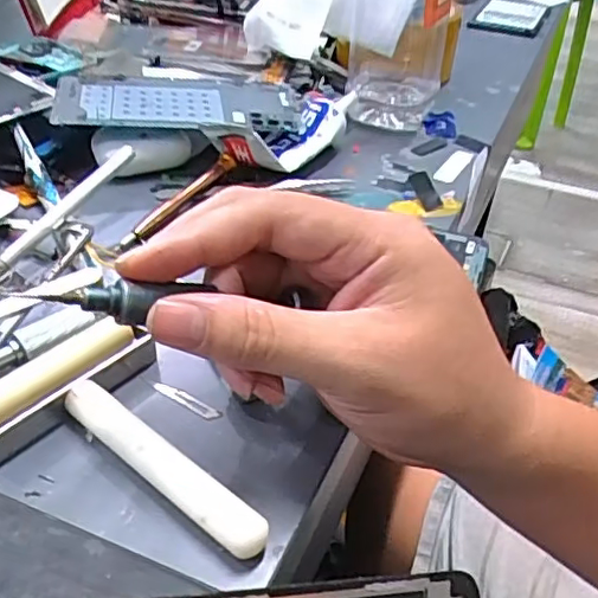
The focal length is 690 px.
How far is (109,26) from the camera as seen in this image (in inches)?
22.65

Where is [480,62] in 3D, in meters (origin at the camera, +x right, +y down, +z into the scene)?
(0.152, -0.199, 0.603)

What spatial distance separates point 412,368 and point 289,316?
0.142ft

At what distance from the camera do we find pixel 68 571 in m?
0.202

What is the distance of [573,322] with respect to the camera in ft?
4.944

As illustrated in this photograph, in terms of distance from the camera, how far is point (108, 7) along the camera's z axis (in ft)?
2.018

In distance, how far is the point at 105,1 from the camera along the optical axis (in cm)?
62.5

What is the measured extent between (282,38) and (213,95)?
0.432 feet

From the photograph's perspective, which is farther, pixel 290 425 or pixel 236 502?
pixel 290 425

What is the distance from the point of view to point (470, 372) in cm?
23.6

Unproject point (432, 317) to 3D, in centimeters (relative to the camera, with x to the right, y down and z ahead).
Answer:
(4.4, 0.6, 22.9)

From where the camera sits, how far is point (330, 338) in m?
0.220

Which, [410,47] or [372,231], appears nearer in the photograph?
[372,231]

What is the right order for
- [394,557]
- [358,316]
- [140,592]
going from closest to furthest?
[140,592] < [358,316] < [394,557]

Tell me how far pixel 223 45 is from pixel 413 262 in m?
0.383

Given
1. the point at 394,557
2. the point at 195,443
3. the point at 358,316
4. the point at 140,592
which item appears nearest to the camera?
the point at 140,592

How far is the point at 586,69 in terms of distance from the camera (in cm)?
249.8

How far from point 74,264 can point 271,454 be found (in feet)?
0.488

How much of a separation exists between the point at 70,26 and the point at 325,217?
42.7 centimetres

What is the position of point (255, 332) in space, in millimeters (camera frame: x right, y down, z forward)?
(-14, 11, 217)

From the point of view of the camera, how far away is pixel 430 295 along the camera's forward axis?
0.759 feet

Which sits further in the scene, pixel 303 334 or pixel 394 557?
pixel 394 557

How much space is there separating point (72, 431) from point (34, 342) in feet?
0.151
